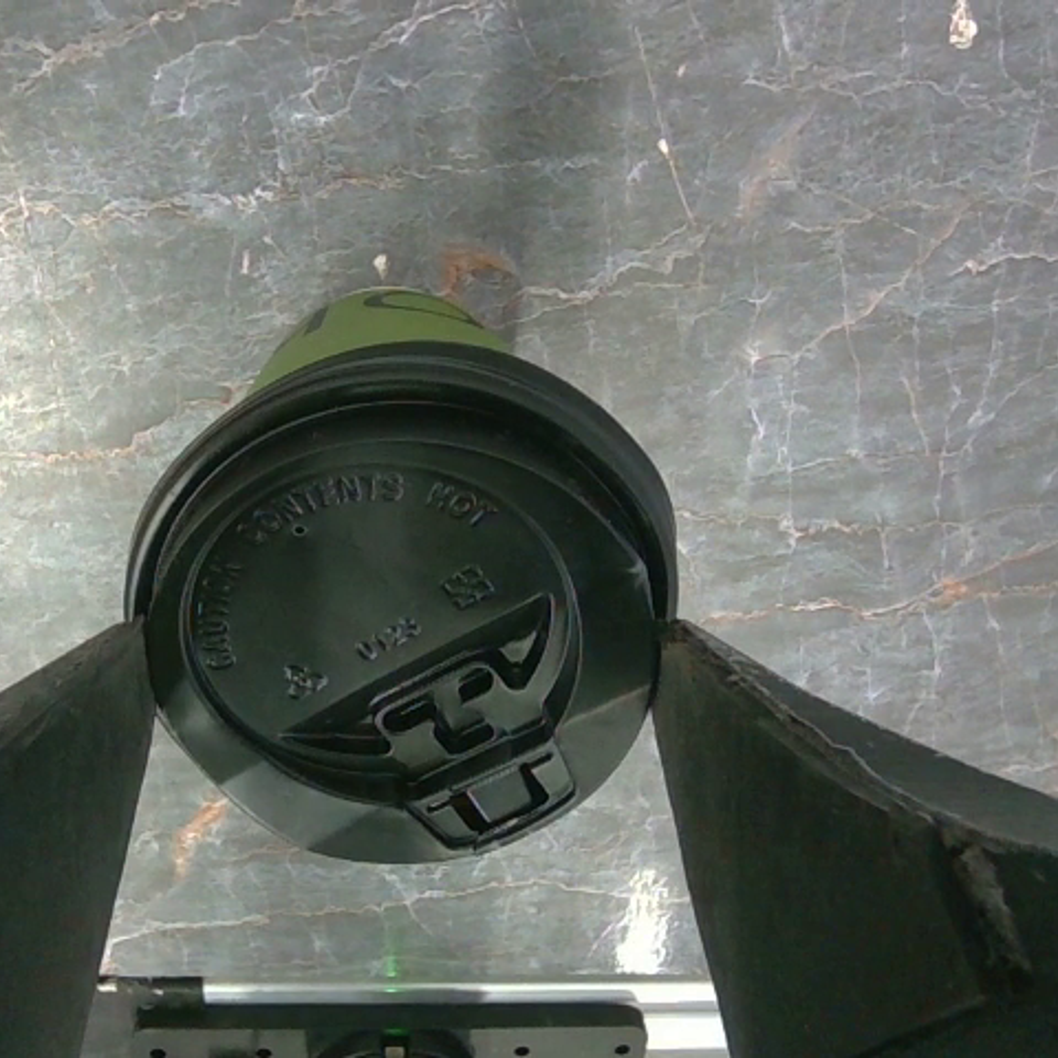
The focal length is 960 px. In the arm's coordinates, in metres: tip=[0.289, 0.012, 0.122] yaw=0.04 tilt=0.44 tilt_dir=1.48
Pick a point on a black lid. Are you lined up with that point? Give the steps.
Black lid: at (404, 574)
Where the gripper would land: (399, 639)
Error right in the picture ≈ 0.001 m
Error up in the picture ≈ 0.014 m
Picture right, in the arm's axes = (cos(yaw), sin(yaw)) = (cos(0.04), sin(0.04)) = (0.999, 0.040)
Picture up, in the arm's axes = (-sin(yaw), cos(yaw)) = (-0.040, 0.999)
Move = error right × picture right + error up × picture up = 0.001 × (0.999, 0.040) + 0.014 × (-0.040, 0.999) = (0.000, 0.014) m
Target = tip + move = (0.289, 0.012) + (0.000, 0.014) = (0.289, 0.026) m
Length of the move = √(0.000² + 0.014²) = 0.014 m
Lined up (within 0.02 m)? 0.014 < 0.02, so yes
